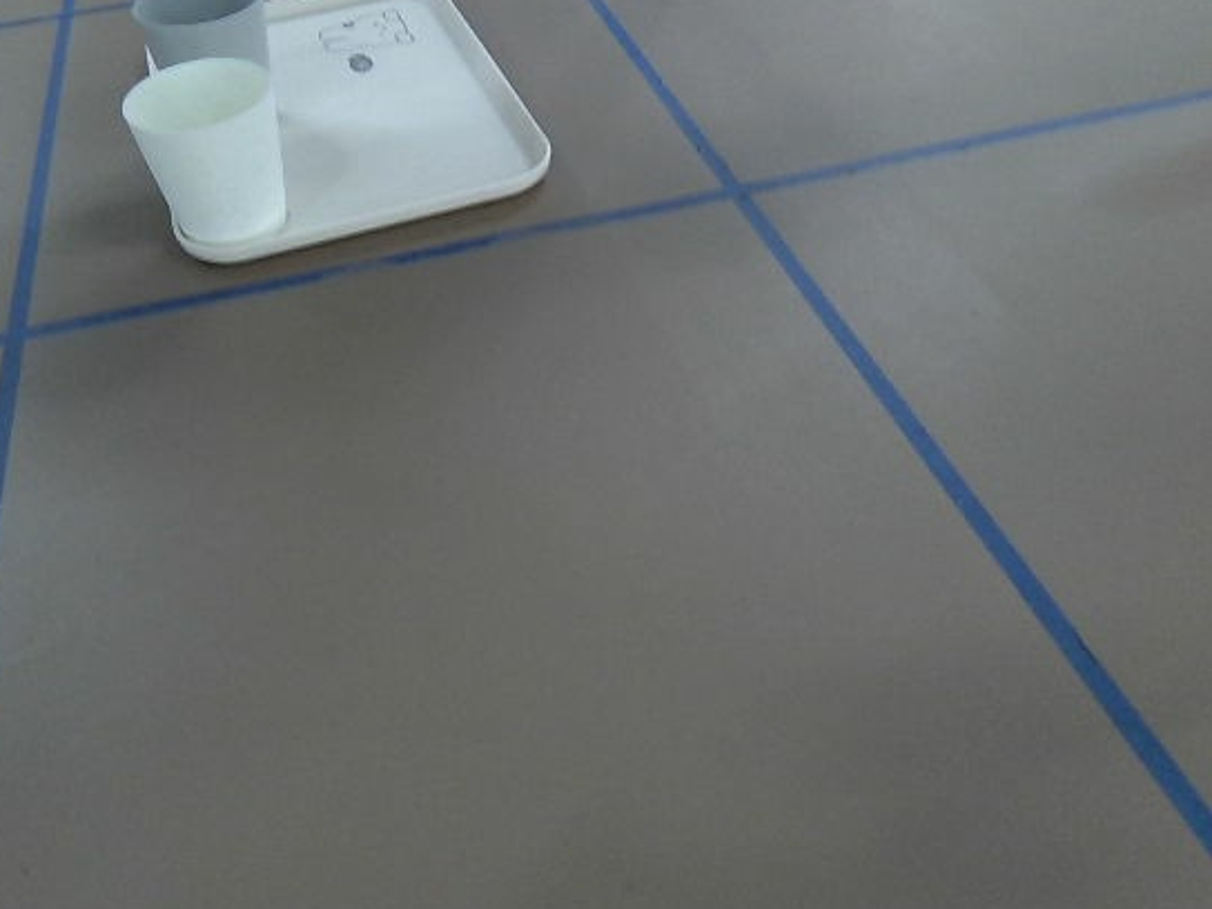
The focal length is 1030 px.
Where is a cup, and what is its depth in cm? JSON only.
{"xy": [201, 116], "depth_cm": 56.0}
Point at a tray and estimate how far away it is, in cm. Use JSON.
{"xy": [404, 125], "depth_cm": 66.0}
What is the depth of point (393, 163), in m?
0.627
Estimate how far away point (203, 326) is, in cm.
52.9
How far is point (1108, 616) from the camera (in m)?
0.373
